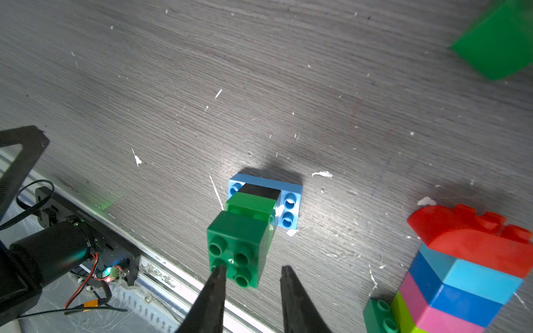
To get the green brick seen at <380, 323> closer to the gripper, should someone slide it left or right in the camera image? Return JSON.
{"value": "left"}
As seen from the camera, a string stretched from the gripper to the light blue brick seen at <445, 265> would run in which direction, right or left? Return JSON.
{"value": "right"}
